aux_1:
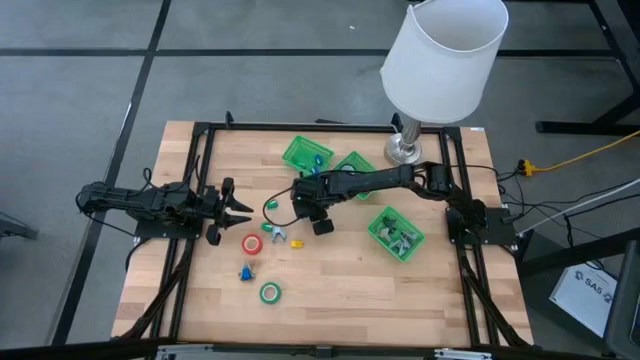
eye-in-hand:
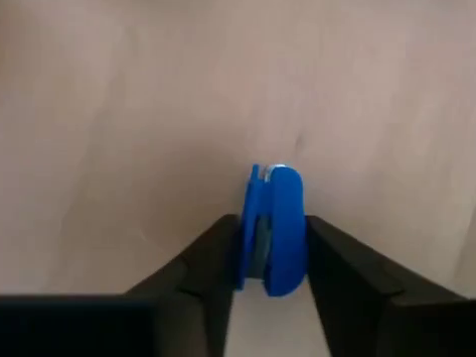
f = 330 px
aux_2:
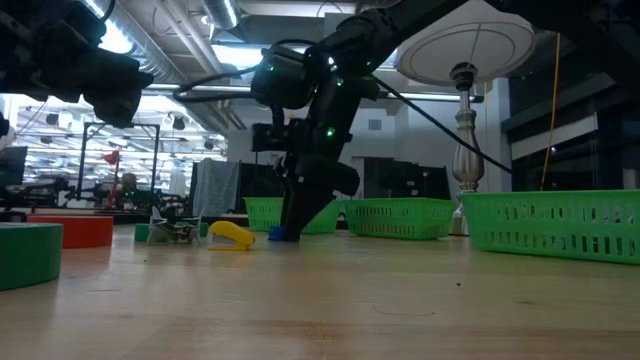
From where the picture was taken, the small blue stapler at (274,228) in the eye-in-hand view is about 10 cm away.
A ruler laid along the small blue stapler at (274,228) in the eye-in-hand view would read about 4 cm.
